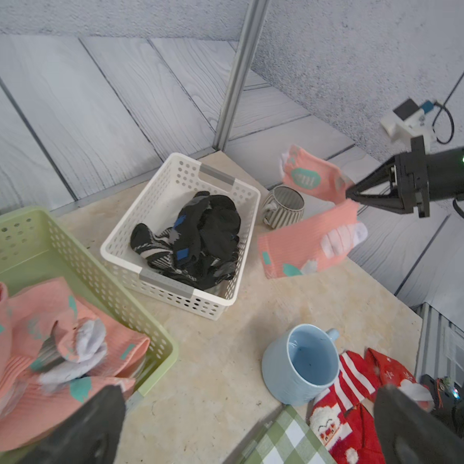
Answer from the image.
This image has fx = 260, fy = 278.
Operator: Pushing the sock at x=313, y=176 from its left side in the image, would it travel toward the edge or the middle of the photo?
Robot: the edge
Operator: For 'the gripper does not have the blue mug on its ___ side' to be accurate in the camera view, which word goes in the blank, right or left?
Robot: left
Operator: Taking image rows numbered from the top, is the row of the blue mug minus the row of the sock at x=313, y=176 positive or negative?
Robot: positive
